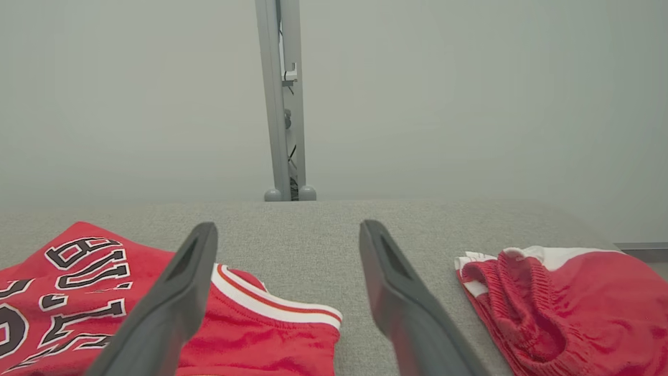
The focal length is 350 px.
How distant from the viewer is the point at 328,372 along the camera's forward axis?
200mm

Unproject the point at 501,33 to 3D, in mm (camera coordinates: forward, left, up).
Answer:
(671, -290, 272)

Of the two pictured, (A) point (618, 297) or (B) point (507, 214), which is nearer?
(A) point (618, 297)

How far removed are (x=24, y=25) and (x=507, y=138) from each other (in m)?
0.961

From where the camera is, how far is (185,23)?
61.7 cm

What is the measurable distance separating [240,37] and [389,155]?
1.229ft

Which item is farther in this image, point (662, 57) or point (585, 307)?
point (662, 57)

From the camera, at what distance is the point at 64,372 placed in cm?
17.7

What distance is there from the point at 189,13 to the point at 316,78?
259mm

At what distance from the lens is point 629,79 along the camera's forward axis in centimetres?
71.9

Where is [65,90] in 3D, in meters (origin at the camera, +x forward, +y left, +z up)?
(0.636, 0.537, 0.199)

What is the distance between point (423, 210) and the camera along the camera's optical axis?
1.505 ft

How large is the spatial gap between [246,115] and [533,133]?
573 millimetres

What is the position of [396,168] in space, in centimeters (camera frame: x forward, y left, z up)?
(77.6, -12.7, 4.0)

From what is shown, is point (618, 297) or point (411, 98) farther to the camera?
point (411, 98)

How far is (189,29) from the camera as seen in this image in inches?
24.46

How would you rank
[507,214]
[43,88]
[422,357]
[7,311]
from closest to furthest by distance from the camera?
[422,357] < [7,311] < [507,214] < [43,88]

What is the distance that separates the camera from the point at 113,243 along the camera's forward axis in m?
0.276

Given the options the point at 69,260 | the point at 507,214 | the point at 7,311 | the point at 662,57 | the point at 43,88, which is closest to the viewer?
the point at 7,311

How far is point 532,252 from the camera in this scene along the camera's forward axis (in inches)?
11.85

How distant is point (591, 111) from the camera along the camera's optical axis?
74.3 centimetres

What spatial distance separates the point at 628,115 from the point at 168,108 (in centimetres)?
90.3

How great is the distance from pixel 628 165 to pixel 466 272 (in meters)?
0.698
